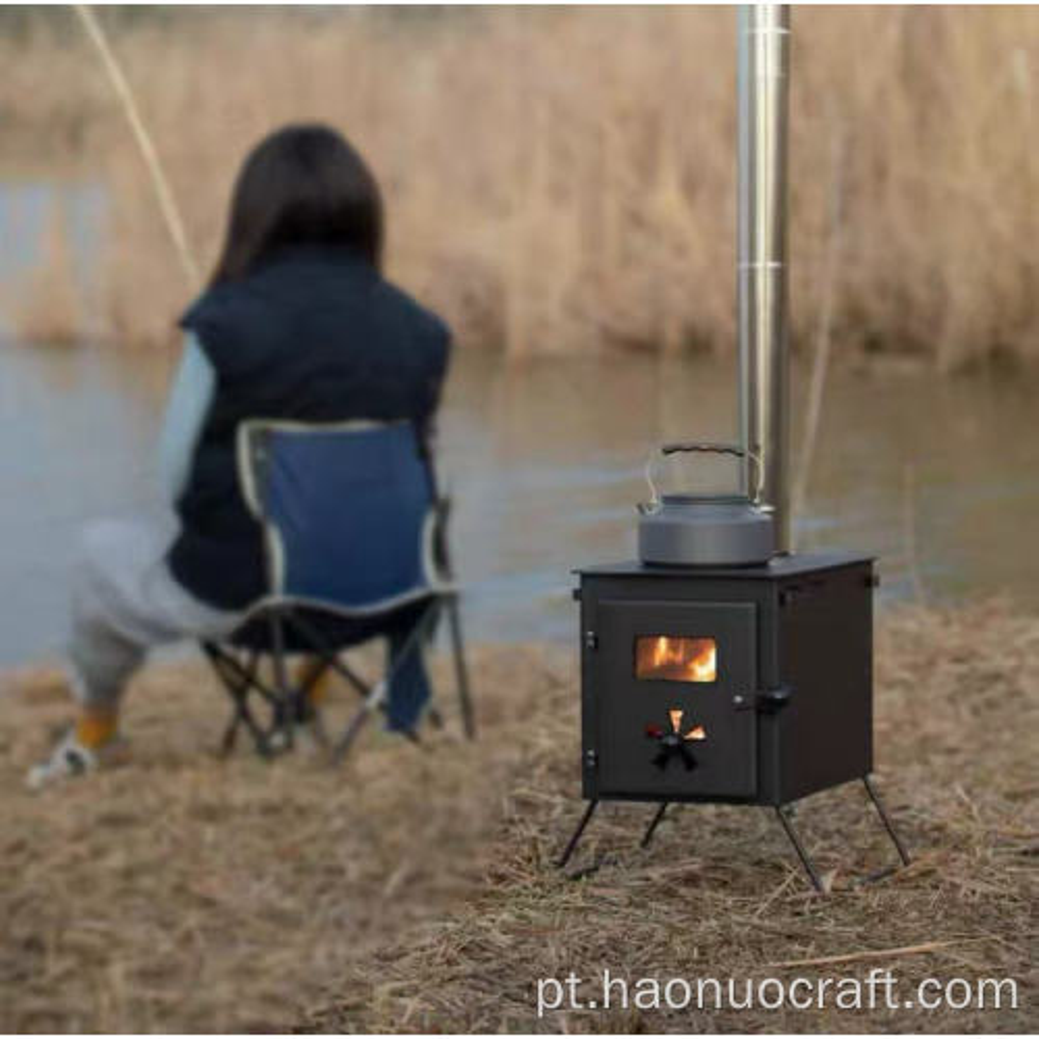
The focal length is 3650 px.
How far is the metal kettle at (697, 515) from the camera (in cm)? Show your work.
Edges: (637, 509), (772, 509)
Physical span ≈ 14.9 cm
Span in the image = 772 − 637 = 135 px
Depth = focal length × physical span / span in the image = 3650 × 14.9 / 135 = 402.9 cm
